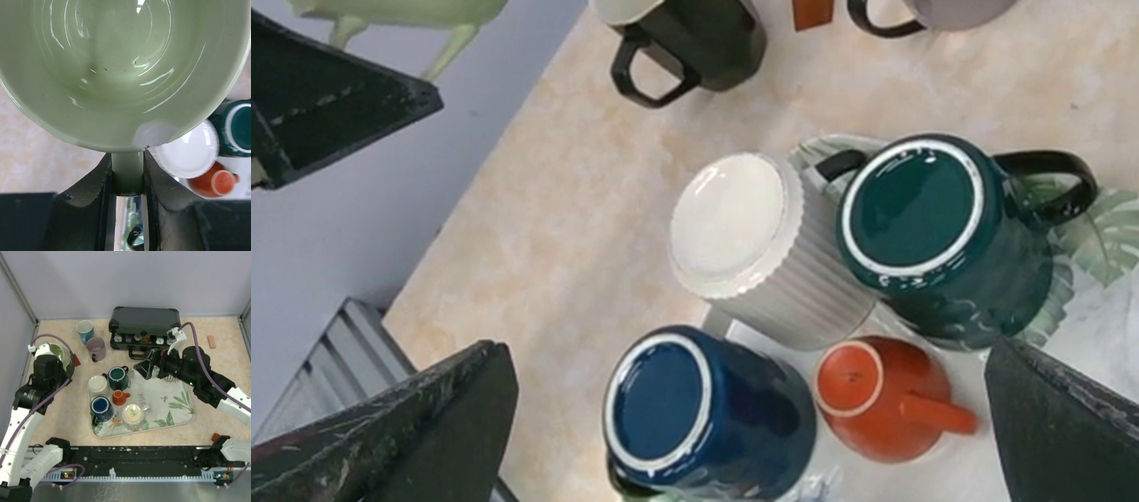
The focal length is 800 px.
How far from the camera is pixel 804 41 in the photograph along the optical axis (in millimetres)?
562

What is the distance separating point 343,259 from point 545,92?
0.803ft

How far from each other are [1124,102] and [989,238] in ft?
0.48

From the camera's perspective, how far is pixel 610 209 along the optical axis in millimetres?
617

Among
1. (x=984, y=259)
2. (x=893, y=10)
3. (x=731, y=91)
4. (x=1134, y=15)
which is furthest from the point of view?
(x=731, y=91)

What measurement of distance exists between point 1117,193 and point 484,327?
47.6cm

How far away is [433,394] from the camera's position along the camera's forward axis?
11.7cm

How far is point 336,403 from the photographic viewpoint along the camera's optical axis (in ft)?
2.39

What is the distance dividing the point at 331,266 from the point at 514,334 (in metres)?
0.24

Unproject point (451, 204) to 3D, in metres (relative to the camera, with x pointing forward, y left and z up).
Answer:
(0.808, 0.237, 0.046)

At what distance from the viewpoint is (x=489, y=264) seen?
68.1 cm

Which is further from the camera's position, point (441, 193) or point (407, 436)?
point (441, 193)

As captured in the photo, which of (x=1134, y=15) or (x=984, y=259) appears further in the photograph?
(x=1134, y=15)

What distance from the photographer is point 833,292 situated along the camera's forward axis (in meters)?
0.42

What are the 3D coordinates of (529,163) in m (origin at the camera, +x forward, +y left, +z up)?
(0.699, 0.140, 0.075)

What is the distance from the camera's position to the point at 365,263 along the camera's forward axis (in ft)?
2.56

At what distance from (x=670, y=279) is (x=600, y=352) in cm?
7.3

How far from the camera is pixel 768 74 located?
570mm

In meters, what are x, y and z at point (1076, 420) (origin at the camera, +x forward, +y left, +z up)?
(0.104, -0.052, -0.023)

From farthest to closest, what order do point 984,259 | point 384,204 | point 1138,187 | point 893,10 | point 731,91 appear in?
point 384,204
point 731,91
point 893,10
point 1138,187
point 984,259

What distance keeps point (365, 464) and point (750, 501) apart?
0.36 meters

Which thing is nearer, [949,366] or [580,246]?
[949,366]

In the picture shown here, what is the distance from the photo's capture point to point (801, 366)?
462mm
